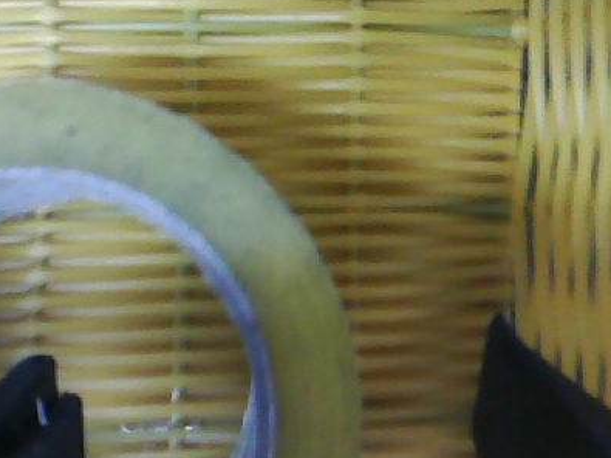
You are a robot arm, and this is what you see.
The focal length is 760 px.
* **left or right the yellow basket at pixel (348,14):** right
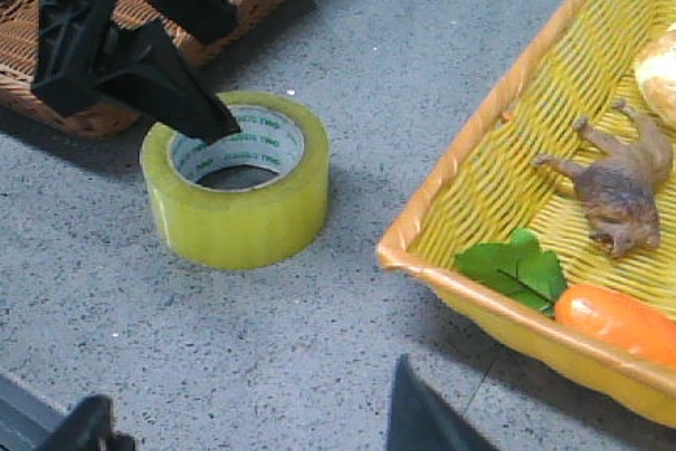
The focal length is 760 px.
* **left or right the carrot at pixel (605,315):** right
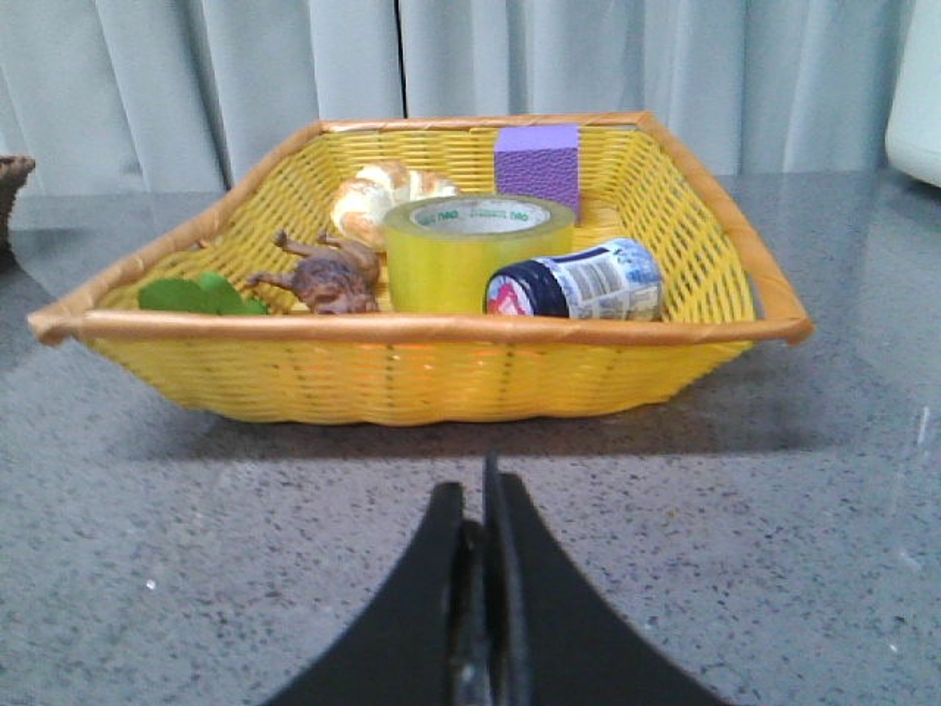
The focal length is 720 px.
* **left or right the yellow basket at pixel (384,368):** left
